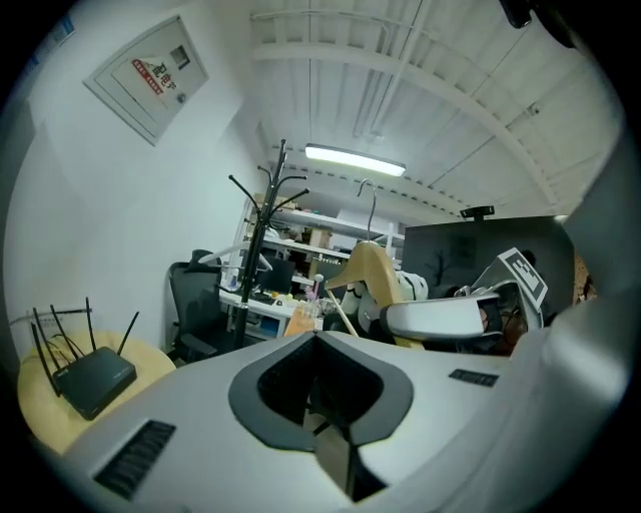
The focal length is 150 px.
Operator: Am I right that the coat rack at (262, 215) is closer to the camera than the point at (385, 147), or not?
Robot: Yes.
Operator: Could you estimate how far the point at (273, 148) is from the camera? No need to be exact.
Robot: Around 7 feet.
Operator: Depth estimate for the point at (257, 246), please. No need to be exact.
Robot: Around 2 feet.
